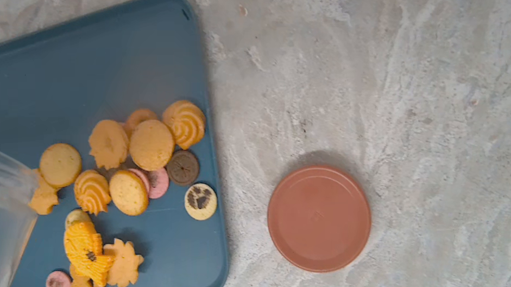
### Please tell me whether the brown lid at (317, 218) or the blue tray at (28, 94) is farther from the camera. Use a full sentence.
Of the brown lid at (317, 218) and the blue tray at (28, 94), the more distant from the viewpoint is the blue tray.

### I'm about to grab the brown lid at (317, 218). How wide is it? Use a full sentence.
The brown lid at (317, 218) has a width of 81 millimeters.

